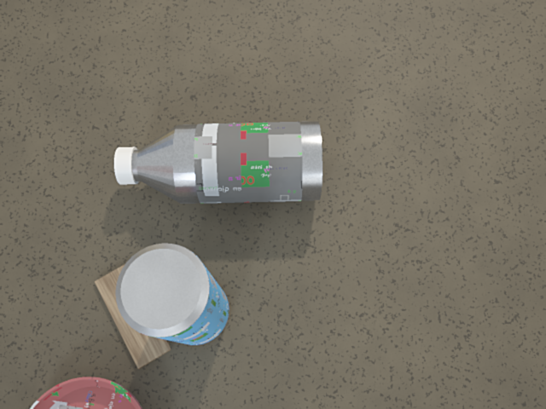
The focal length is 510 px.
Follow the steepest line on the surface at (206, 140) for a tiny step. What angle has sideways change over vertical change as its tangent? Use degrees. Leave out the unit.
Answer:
77
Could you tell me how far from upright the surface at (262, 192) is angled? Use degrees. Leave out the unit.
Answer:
19
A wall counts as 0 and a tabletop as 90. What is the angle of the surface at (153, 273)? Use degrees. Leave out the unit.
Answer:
90
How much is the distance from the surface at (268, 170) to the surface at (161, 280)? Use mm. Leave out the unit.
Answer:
134
